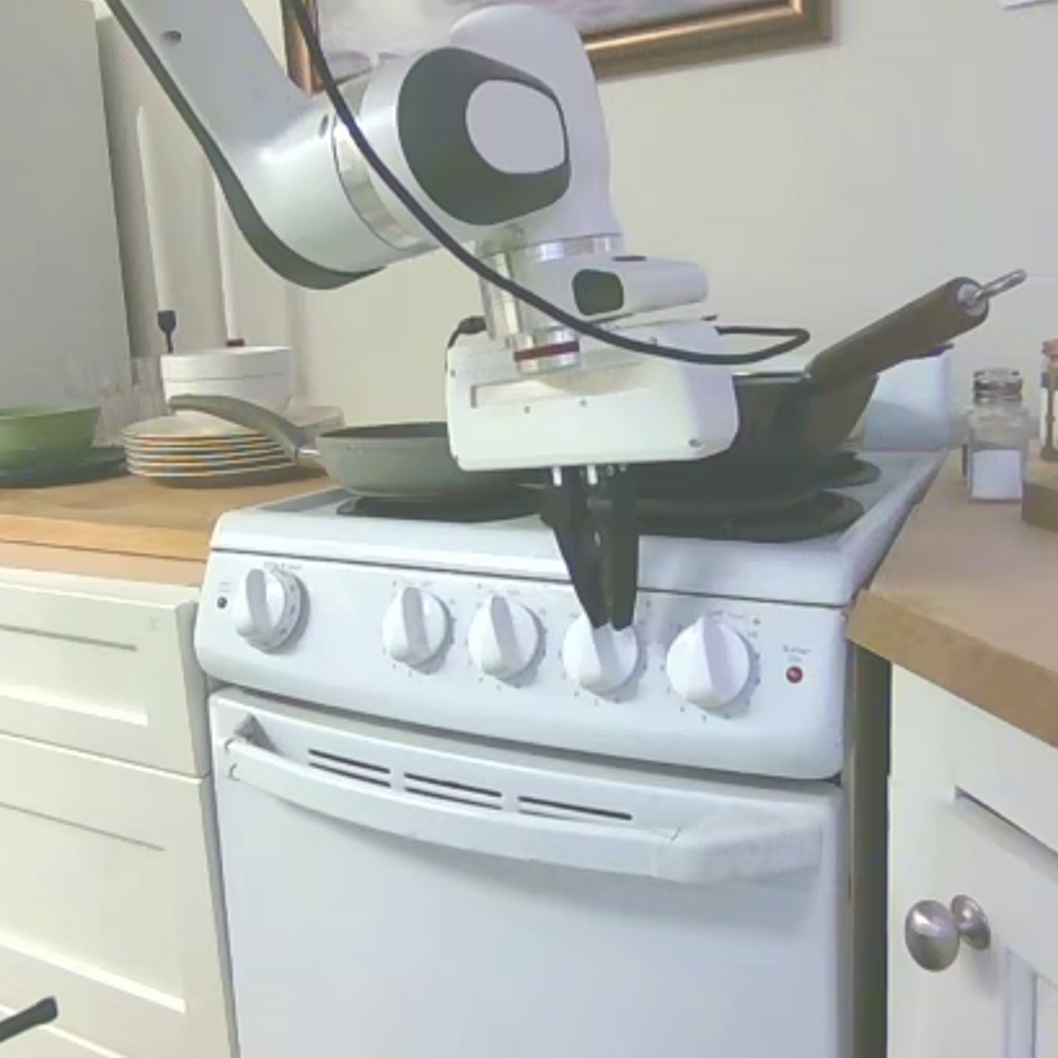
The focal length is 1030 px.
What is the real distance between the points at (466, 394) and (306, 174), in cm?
18.0
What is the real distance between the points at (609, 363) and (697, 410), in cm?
6.3
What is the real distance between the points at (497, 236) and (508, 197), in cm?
6.5
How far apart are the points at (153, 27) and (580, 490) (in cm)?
32.7
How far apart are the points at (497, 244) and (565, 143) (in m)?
0.068
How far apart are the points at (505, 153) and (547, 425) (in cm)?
16.8
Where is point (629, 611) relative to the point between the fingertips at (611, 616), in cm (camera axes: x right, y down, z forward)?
1.0, -0.4, -0.3
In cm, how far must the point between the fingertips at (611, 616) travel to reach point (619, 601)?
1.6
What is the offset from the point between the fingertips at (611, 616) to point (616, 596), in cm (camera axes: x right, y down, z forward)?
0.2, -1.4, -1.4
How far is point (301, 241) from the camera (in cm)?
54.0
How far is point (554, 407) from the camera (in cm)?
59.1
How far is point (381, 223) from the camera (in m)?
0.505
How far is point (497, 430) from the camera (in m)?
0.628
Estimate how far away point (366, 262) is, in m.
0.543
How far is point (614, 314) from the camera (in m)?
0.530
